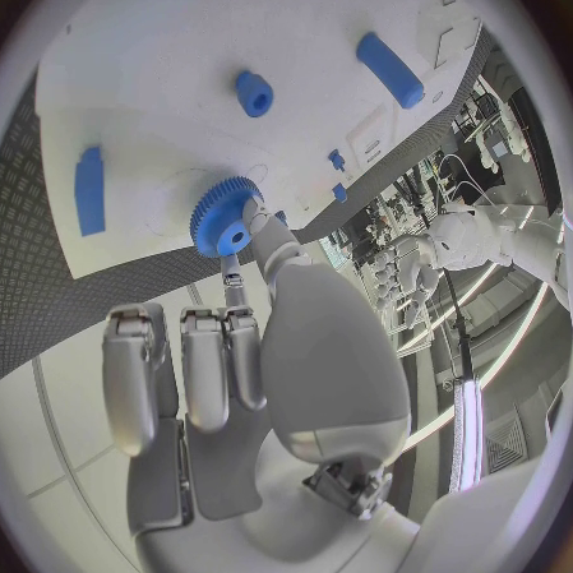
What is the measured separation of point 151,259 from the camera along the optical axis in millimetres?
142

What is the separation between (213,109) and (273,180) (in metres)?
0.102

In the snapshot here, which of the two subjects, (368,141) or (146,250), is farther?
(368,141)

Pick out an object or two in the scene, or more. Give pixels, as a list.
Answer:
- flat blue bar [89,190]
- small blue toothed plastic gear [225,217]

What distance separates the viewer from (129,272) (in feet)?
0.426

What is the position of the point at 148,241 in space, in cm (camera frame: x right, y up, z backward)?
(-11.7, 3.1, -11.6)

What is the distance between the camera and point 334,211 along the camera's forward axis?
44.9cm

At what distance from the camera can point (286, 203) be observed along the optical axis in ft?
0.753

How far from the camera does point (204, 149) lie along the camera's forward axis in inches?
3.37

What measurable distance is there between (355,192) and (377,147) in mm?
200

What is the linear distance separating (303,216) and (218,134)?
251 millimetres

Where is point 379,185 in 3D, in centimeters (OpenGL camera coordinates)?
(30.3, 25.9, -47.9)

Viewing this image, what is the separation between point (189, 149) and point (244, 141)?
1.49 inches

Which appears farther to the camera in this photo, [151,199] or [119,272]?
[119,272]

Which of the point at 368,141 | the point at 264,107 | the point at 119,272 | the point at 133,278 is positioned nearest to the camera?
the point at 264,107

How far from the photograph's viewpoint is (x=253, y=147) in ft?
0.360

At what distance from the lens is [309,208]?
306mm

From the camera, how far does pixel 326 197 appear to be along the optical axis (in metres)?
0.300
